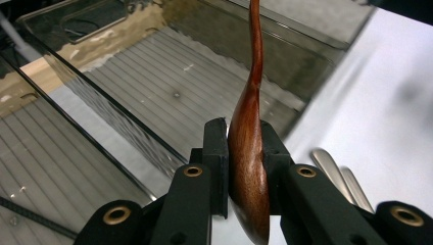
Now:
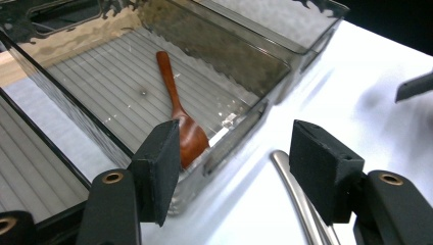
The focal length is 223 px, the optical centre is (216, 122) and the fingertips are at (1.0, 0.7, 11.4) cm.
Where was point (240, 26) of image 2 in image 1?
[269, 19]
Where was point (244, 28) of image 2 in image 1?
[274, 22]
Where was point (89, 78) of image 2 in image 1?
[120, 81]
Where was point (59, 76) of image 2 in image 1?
[92, 81]
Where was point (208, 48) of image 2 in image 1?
[238, 46]
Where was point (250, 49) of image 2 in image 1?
[285, 45]
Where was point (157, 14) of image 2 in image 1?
[183, 13]
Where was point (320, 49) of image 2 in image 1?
[352, 40]
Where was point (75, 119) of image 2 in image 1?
[115, 125]
